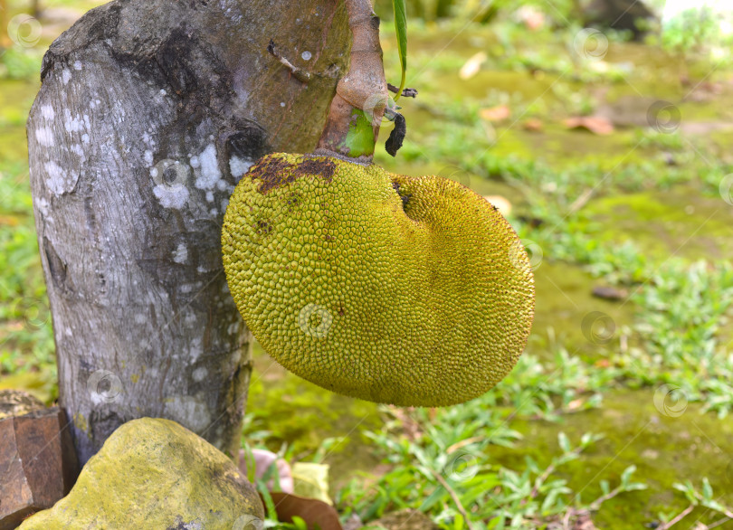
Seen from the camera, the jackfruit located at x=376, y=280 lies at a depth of 88 cm.
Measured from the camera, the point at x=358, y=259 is 87 cm away.
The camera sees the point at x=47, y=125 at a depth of 93 cm.
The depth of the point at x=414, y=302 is 90 cm.
